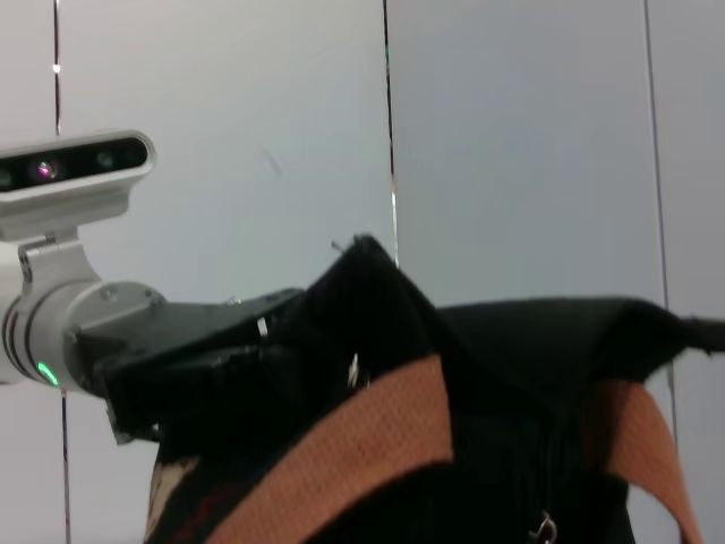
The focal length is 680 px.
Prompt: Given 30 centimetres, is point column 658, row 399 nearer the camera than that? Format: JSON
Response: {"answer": false}

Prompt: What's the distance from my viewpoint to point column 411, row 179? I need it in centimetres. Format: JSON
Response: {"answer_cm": 86.8}

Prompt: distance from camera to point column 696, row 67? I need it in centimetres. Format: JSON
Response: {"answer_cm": 53.5}

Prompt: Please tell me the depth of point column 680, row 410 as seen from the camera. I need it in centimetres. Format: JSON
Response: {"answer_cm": 54.6}

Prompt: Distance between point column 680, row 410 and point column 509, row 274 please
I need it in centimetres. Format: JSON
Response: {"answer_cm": 22.2}

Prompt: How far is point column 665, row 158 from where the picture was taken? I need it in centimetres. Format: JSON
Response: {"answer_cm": 55.7}

